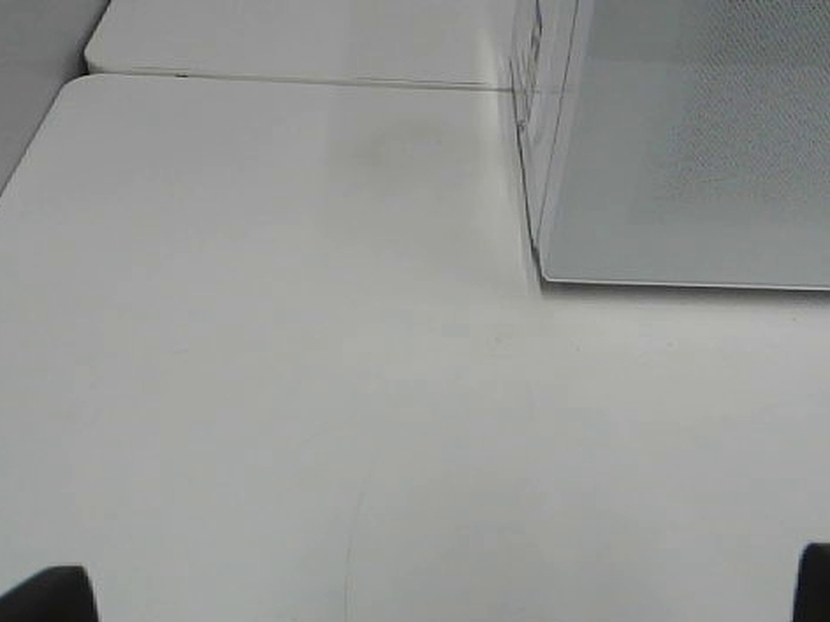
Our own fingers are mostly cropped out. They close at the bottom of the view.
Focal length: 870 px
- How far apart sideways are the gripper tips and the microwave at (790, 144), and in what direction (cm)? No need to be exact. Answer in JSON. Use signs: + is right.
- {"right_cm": 19}
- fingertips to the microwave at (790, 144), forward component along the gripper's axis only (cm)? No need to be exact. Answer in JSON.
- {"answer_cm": 36}
